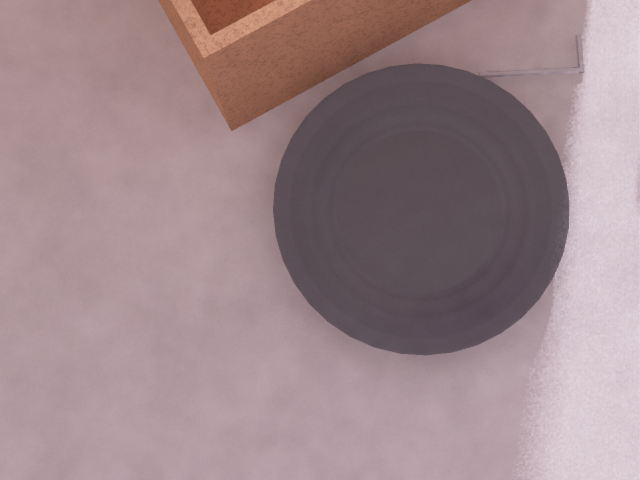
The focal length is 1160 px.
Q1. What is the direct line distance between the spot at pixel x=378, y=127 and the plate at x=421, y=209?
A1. 6.5 cm

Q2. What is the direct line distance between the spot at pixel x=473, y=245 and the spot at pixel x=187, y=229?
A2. 19.8 cm

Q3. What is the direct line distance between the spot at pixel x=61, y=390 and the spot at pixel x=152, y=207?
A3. 14.0 cm

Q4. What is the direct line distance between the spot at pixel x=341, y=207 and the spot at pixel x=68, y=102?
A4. 20.8 cm

